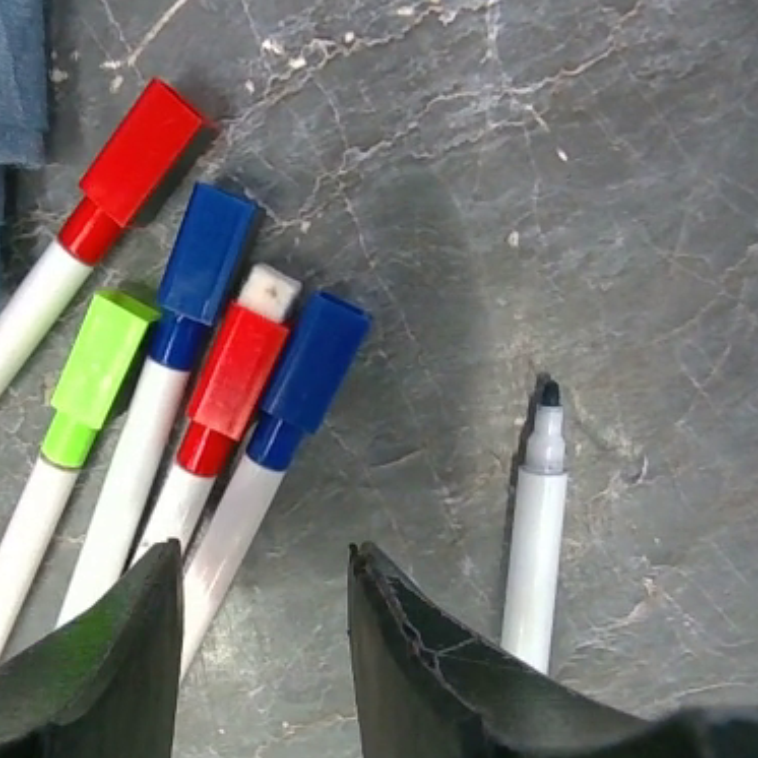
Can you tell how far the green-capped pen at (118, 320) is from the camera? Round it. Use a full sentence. The green-capped pen at (118, 320) lies at roughly 6 inches from the camera.
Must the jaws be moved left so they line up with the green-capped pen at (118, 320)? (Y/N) Y.
